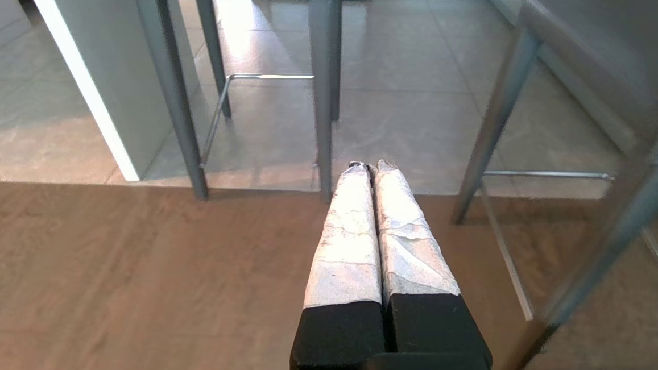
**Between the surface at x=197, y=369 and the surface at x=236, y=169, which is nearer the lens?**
The surface at x=197, y=369

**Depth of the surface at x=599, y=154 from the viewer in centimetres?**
Approximately 121.0 cm

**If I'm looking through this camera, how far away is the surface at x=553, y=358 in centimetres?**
Approximately 73.1 cm

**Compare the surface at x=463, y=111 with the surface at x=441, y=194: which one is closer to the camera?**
The surface at x=441, y=194

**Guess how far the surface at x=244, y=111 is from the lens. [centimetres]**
Approximately 139.2 cm

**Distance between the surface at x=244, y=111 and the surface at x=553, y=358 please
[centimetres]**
Approximately 120.2 cm

